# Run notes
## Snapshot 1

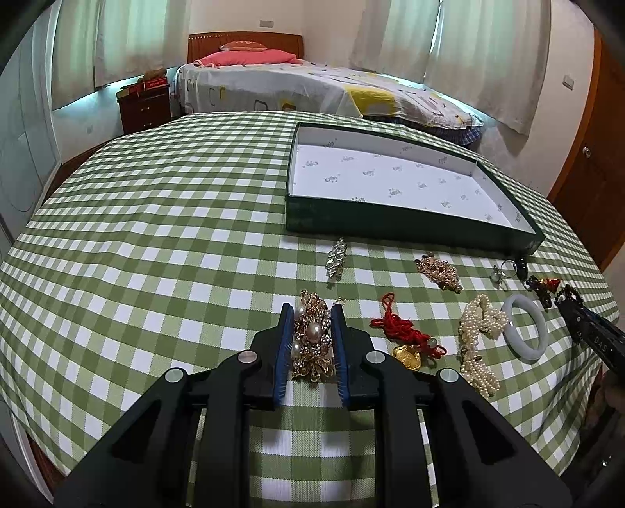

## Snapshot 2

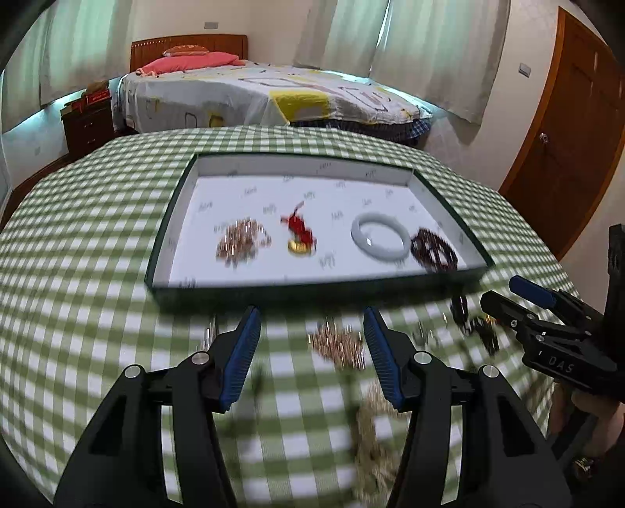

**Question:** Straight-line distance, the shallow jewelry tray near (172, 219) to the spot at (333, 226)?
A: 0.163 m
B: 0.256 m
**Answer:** A

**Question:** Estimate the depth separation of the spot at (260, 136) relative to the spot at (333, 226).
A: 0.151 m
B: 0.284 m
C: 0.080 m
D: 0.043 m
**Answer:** A

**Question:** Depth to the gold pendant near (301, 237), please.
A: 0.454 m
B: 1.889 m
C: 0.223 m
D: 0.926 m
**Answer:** C

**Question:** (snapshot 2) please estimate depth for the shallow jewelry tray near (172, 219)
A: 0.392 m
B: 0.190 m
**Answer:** B

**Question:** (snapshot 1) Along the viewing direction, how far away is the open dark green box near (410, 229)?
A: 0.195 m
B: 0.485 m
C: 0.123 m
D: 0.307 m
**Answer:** A

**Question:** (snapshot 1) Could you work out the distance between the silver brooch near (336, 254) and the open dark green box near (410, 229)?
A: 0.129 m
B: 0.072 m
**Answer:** B

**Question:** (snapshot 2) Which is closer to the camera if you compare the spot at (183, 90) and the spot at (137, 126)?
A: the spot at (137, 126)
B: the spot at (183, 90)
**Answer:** B

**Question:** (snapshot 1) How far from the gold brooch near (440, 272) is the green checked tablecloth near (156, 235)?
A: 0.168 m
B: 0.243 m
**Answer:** B

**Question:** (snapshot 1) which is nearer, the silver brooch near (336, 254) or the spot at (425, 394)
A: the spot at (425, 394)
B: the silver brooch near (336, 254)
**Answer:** A

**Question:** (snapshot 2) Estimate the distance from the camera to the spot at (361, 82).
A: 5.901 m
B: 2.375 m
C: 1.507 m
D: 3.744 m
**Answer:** C

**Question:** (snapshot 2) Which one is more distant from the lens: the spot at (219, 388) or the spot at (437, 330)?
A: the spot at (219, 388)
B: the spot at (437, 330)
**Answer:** B

